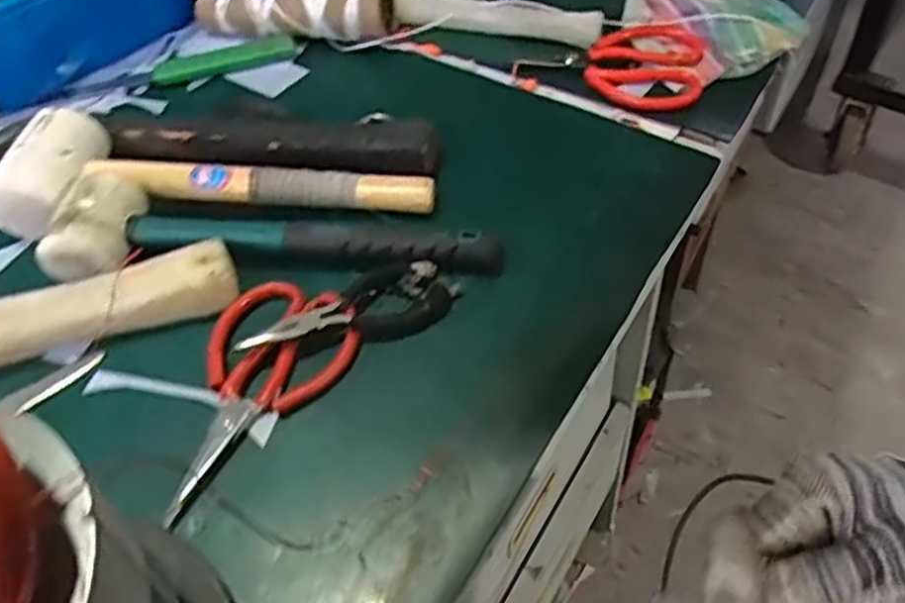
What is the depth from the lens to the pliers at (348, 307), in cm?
46.8
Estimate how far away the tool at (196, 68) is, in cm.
63.5
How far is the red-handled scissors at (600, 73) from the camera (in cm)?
62.4
